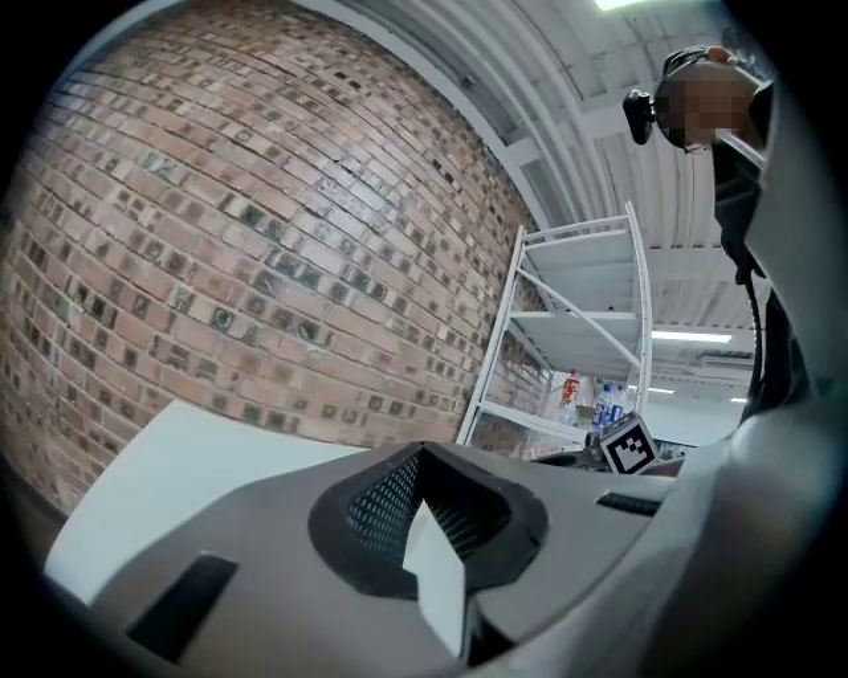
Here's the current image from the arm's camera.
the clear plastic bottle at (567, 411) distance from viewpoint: 64.0 centimetres
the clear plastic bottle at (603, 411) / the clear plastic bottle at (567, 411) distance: 17.2 centimetres
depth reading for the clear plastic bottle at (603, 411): 61.2 centimetres
